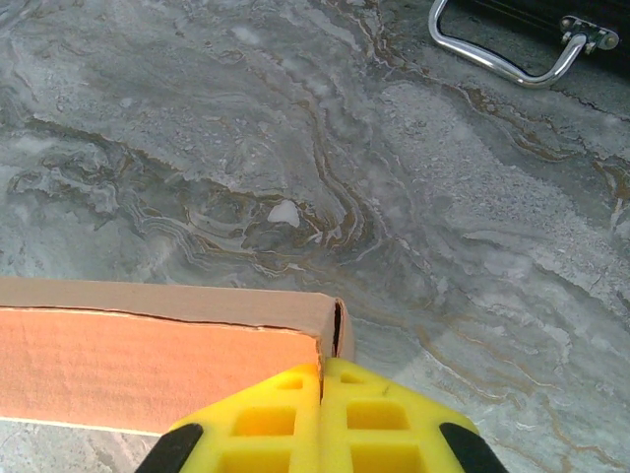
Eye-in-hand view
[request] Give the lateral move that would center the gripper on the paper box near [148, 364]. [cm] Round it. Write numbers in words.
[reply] left: four centimetres
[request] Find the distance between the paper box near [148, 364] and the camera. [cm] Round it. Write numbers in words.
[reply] ten centimetres
